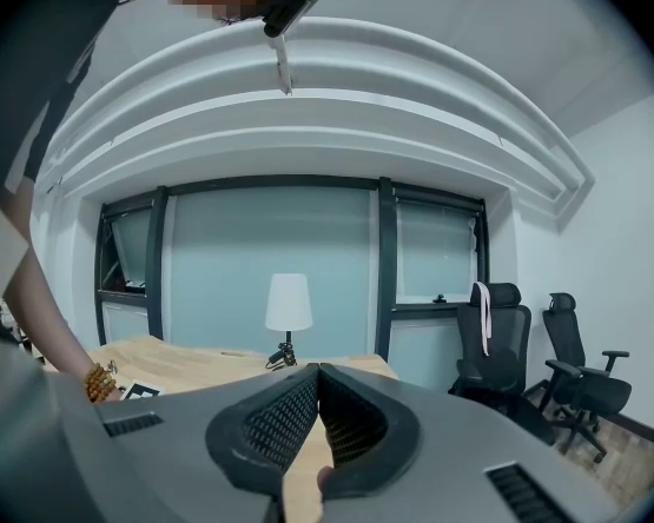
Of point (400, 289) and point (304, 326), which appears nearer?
point (304, 326)

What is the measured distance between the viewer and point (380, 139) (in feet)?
2.874

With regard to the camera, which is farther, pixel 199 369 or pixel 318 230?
pixel 318 230

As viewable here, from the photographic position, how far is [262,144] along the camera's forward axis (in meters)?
0.819

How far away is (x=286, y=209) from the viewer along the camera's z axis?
3.711ft

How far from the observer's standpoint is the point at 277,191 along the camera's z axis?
1.133m

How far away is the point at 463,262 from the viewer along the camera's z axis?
1.216m

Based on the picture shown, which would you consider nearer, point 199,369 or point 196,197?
point 199,369

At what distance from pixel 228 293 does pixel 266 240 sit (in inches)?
17.36

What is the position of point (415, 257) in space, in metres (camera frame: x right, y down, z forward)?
(0.616, -0.034, 1.181)

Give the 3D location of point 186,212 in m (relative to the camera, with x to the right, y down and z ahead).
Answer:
(-1.015, -0.376, 1.077)

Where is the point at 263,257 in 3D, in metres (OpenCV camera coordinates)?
(-0.407, -0.030, 1.102)

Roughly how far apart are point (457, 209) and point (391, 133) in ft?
2.511

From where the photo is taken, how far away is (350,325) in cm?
112.1

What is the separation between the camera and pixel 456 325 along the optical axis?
1192mm

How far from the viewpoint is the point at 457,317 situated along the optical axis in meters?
0.979

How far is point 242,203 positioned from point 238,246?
0.300 meters

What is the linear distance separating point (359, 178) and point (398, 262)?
616mm

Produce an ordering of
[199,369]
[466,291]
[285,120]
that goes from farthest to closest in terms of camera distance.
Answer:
1. [466,291]
2. [285,120]
3. [199,369]

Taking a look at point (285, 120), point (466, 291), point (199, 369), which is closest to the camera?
point (199, 369)

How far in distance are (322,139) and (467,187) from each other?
3.485ft

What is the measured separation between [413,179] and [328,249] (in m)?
0.742

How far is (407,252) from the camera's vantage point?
3.863ft
